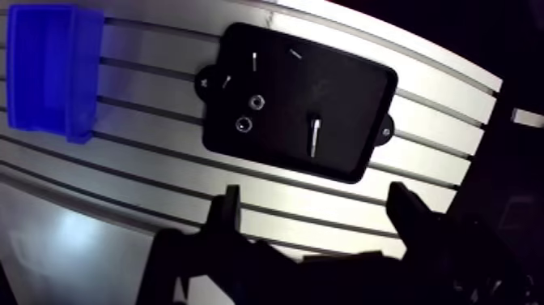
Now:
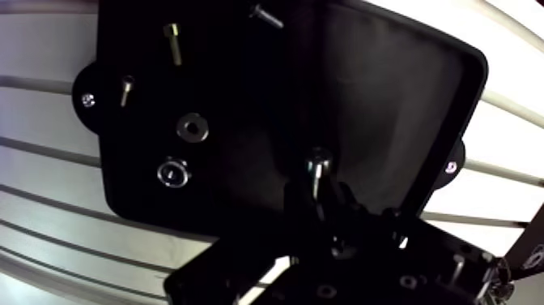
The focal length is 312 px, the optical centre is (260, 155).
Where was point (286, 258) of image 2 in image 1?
[296, 188]
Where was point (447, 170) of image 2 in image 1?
[383, 133]
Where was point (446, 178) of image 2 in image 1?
[383, 138]
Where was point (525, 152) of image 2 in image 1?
[440, 130]
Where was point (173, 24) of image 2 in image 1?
[254, 53]
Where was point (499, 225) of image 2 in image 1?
[434, 183]
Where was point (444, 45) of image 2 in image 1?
[375, 68]
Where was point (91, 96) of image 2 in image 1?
[206, 81]
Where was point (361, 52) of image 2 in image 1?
[335, 71]
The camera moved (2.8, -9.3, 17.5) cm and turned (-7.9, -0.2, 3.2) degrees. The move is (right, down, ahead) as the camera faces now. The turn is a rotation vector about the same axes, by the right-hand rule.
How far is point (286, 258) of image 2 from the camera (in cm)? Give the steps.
In image 1: (296, 188)
Lens distortion: small
With the camera's turn undone = (296, 188) rotated by (7.9, 0.2, -3.2) degrees = (298, 143)
Shift in y = 143 - 258 = -115 px
Pixels from centre = 143 - 155 = -12 px
Depth = (focal length × move down - pixels from centre × move ahead) / shift = (312 × (-9.3) - (-12) × 17.5) / (-115) = (-2901.6 - (-210)) / (-115) = -2691.6 / (-115) = 23.4 cm
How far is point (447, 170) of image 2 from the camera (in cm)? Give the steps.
In image 1: (383, 133)
Lens distortion: too large to triangulate
Depth by eye ≈ 17.4 cm
